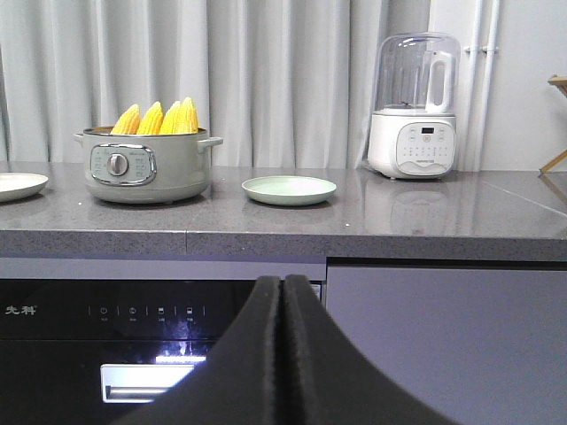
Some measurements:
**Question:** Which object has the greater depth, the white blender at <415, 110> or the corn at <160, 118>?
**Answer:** The white blender.

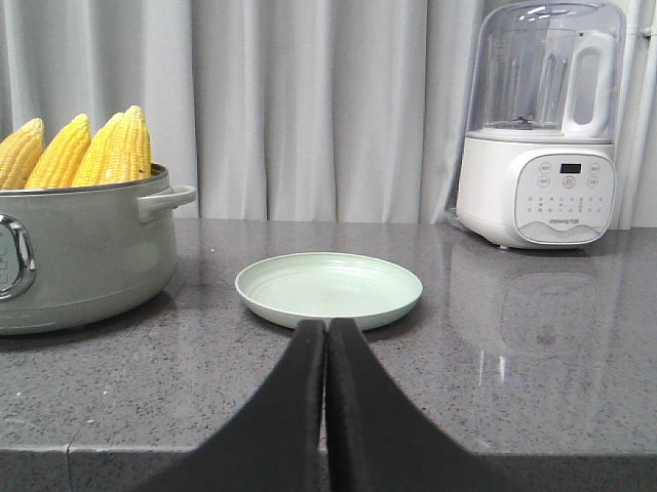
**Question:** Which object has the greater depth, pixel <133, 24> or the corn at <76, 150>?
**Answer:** Pixel <133, 24>.

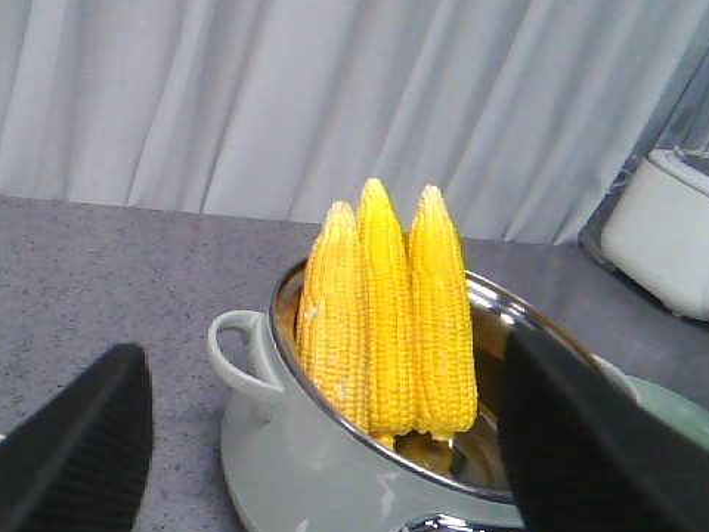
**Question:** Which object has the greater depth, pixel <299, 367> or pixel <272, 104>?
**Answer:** Pixel <272, 104>.

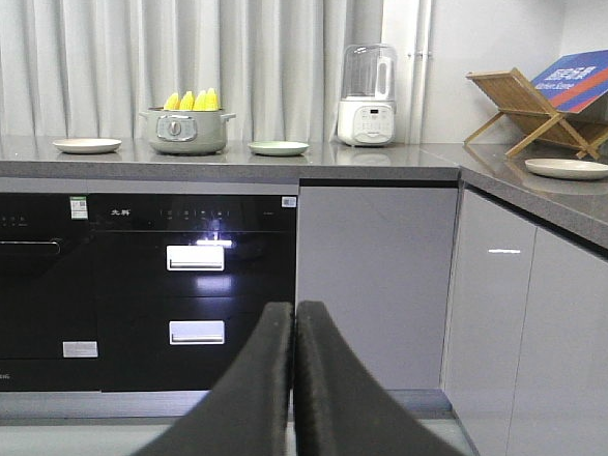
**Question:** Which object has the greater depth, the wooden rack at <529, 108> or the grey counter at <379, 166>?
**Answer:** The wooden rack.

